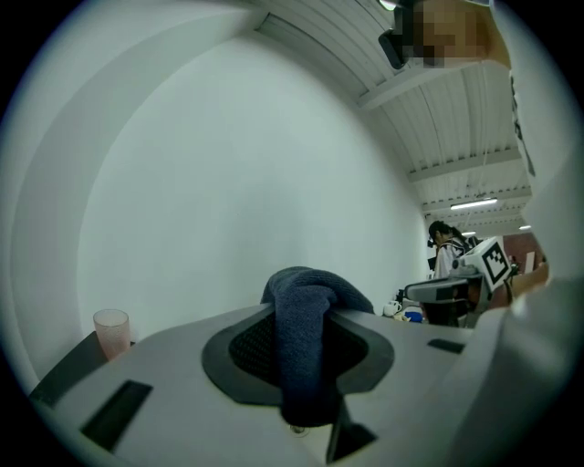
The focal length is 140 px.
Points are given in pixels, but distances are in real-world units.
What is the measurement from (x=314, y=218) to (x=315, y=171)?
0.700 ft

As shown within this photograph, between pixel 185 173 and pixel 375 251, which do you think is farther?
pixel 375 251

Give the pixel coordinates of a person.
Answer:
[444, 244]

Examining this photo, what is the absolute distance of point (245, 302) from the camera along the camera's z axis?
35.5 centimetres

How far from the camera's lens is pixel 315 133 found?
1.978ft

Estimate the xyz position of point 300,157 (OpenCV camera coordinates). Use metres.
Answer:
(0.026, -0.320, 0.527)

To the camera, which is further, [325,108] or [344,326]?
[325,108]

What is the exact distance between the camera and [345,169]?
71.9 centimetres

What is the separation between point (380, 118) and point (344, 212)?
1889mm

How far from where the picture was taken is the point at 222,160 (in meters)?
0.34

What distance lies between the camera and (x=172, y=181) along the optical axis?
26.4cm

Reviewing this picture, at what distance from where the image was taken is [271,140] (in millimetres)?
451

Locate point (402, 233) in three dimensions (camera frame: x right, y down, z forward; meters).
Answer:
(1.231, -0.003, 1.323)

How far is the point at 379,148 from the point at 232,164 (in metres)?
1.57

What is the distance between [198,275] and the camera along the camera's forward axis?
28.9cm

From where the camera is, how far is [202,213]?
0.31 meters

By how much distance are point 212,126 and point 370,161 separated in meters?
1.12

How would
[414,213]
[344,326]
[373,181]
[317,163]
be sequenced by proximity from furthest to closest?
[414,213] > [373,181] > [317,163] > [344,326]
